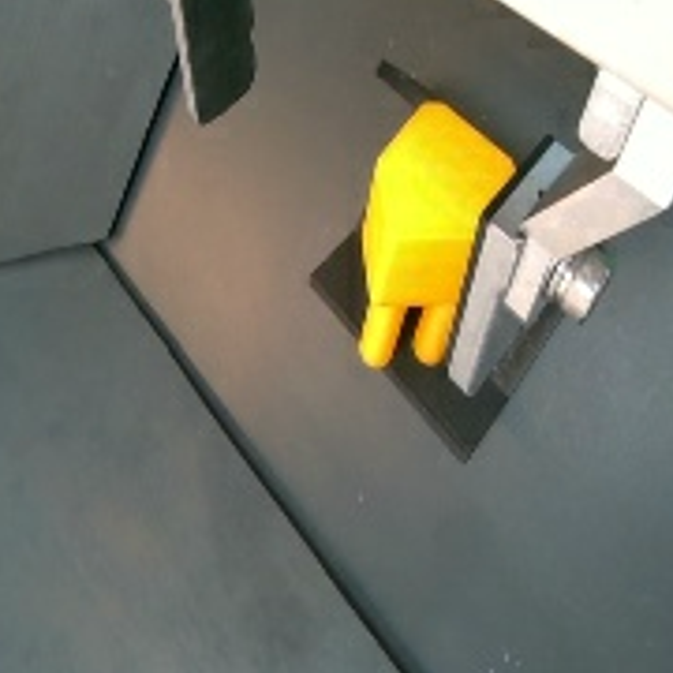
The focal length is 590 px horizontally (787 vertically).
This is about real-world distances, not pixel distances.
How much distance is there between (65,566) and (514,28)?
37.6 cm

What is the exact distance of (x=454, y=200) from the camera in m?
0.25

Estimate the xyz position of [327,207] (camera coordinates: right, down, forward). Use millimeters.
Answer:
(-6, -63, 381)

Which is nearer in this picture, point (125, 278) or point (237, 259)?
point (237, 259)

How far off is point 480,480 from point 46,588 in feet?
0.94

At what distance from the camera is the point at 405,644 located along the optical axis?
0.39m

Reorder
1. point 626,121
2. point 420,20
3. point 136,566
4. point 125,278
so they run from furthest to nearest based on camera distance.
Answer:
point 125,278 > point 136,566 > point 420,20 > point 626,121

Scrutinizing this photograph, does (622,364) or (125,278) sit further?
(125,278)

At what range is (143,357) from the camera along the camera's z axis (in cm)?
44.0

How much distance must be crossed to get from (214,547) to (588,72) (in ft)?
1.03

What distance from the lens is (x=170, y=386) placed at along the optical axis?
0.43 meters

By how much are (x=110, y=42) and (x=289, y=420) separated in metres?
0.24

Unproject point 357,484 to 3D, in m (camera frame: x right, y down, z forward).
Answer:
(0.013, 0.073, 0.390)

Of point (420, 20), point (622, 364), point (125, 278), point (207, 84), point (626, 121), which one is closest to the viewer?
point (626, 121)

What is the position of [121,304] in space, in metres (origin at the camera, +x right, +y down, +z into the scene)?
(-0.170, -0.019, 0.454)

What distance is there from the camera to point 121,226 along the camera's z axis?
0.46 m

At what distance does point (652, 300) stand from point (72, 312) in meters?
0.40

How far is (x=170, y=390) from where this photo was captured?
1.416ft

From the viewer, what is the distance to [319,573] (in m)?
0.39

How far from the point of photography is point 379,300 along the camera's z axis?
0.27 metres

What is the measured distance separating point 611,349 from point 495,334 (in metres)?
0.21

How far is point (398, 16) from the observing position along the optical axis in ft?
1.14
